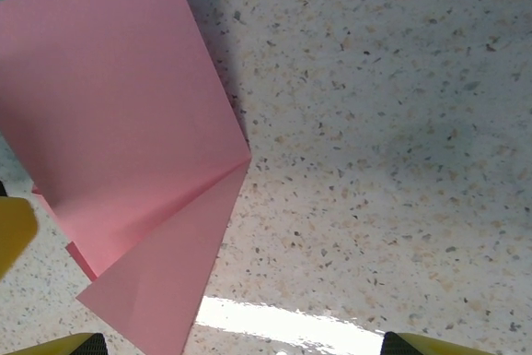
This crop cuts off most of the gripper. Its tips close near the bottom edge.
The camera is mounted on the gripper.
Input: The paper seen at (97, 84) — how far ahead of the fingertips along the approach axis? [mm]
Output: approx. 85 mm
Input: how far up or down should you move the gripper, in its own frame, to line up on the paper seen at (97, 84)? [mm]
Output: up: 56 mm
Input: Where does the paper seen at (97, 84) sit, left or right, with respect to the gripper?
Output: left
